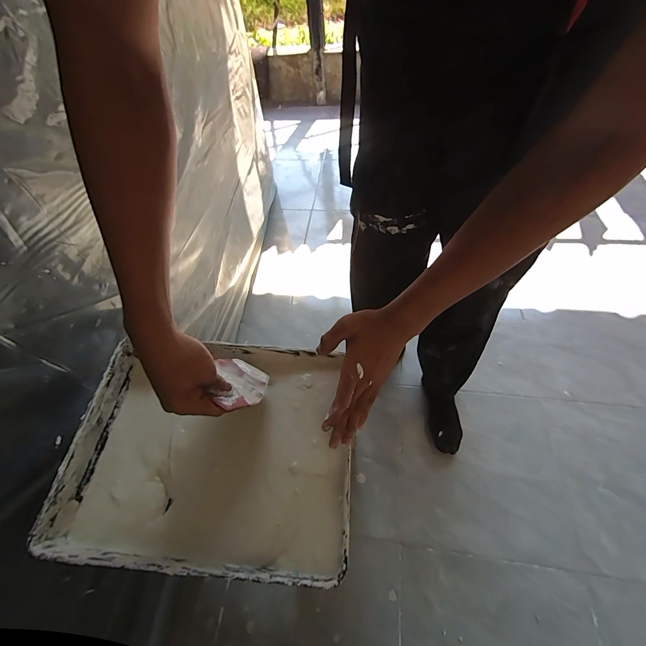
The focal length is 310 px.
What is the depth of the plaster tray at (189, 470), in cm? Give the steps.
Edge pixels: (27, 539), (349, 539)
Actual size ≈ 43.5 cm
Apparent size = 349 - 27 = 322 px
Distance from the camera = focal length * actual size / apparent size = 310 * 43.5 / 322 = 41.9 cm
